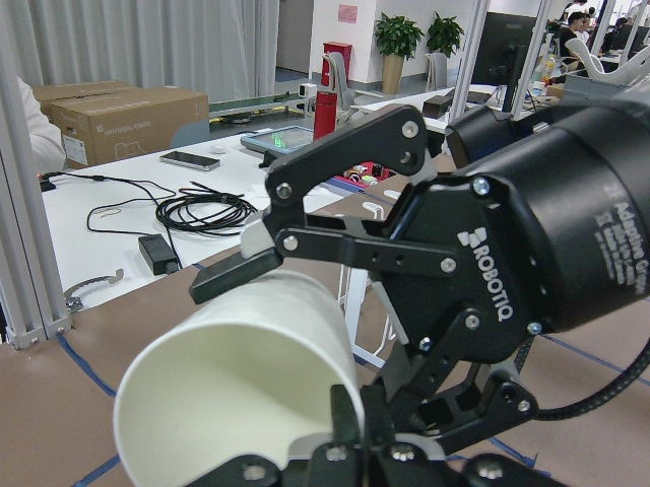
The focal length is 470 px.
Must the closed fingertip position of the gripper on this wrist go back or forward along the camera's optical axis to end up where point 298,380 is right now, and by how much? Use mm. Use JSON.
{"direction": "forward", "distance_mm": 51}

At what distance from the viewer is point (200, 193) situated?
119.4 cm

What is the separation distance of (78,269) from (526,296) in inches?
34.11

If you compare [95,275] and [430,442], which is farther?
[95,275]

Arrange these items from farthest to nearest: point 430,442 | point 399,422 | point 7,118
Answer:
point 7,118
point 399,422
point 430,442

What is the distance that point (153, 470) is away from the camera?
0.513ft

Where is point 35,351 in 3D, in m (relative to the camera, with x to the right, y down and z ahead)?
(-0.353, 0.128, 0.568)

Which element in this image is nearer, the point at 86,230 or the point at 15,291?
the point at 15,291

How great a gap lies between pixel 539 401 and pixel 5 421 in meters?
0.60

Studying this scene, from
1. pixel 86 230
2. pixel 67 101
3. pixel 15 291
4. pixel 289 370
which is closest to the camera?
pixel 289 370

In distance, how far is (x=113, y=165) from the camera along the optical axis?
4.325 ft

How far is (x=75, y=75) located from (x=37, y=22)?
1.279 feet

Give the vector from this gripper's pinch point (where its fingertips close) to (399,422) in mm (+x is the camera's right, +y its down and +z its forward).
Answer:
(17, 14, 30)

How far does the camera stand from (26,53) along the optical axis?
9.909 feet

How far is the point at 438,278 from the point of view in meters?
0.18

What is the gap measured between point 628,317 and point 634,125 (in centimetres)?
73.8

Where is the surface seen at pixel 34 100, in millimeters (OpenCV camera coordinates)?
(-918, -453, 1468)

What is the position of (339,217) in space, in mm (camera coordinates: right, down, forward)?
(5, -11, 187)

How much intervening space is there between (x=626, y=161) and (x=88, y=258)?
931mm

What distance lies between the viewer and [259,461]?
0.355 ft

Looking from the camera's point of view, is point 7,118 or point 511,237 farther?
point 7,118

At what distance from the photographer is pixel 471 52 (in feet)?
4.13

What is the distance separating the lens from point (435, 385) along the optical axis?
0.18 metres

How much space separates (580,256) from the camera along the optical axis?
0.503 feet

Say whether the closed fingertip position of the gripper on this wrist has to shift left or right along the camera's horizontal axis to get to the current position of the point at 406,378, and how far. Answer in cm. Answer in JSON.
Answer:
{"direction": "right", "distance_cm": 1.9}

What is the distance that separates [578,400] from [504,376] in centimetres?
48.0

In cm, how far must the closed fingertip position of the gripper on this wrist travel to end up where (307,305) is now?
4.2
